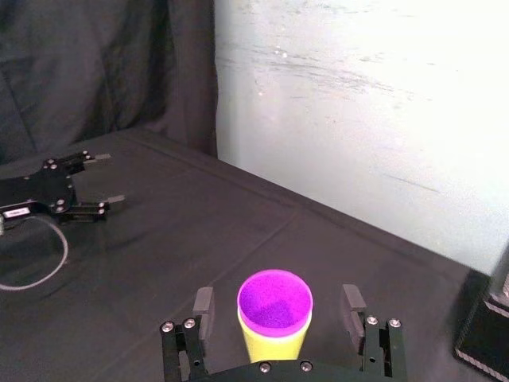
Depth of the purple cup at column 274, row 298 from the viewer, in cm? It's 28.6 centimeters away.
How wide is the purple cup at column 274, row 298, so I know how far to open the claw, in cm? 6.2 centimeters
